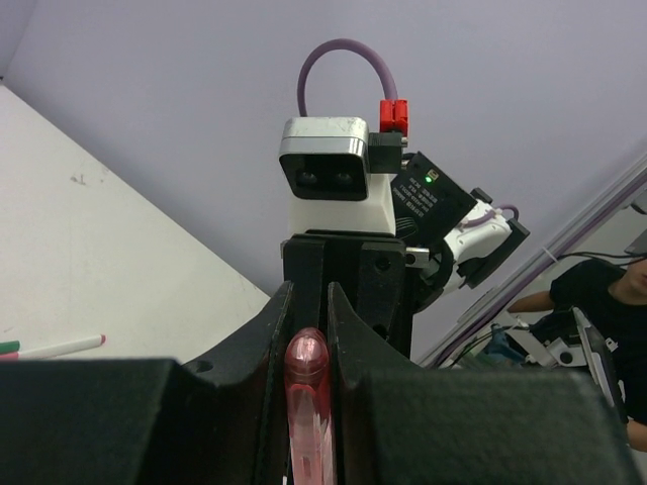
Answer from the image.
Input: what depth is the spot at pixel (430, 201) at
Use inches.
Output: The depth is 10.2in.
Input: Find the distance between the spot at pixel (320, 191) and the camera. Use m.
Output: The camera is 0.205m from the spot at pixel (320, 191).
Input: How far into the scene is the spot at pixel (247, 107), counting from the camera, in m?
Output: Approximately 0.739m.
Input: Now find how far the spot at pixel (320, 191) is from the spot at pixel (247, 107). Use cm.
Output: About 60.1cm apart.
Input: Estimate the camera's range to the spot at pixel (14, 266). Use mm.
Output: 466mm, roughly.
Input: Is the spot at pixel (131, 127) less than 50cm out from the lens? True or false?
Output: false
